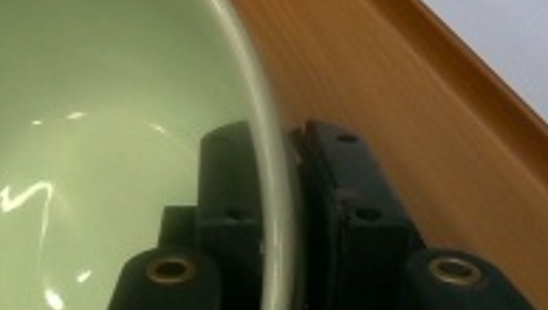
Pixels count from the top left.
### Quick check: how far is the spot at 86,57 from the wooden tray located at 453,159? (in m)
0.110

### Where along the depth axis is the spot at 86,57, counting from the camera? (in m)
0.147

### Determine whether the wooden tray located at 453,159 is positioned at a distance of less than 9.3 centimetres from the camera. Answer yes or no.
no

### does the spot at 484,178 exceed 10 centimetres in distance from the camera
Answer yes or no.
yes

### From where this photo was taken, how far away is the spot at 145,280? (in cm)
7.0

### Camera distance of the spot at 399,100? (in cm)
19.9

